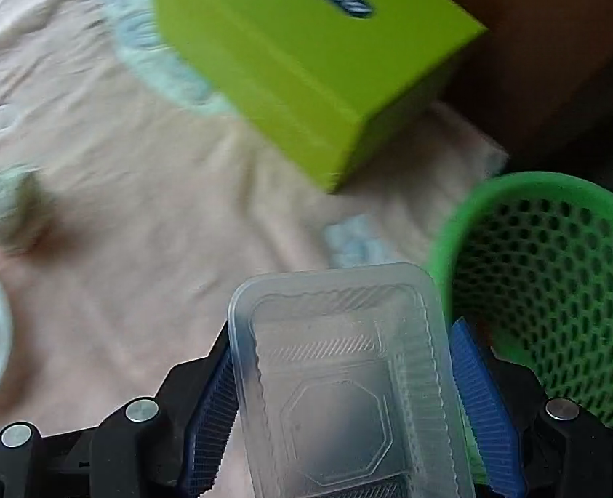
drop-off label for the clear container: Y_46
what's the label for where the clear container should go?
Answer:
Y_46
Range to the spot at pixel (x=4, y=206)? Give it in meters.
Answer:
Roughly 0.196 metres
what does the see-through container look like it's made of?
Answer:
clear plastic
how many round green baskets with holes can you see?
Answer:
just one
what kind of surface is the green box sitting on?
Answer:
a pale, wrinkled cloth
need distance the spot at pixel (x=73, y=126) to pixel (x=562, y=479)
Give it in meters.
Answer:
Roughly 0.323 metres
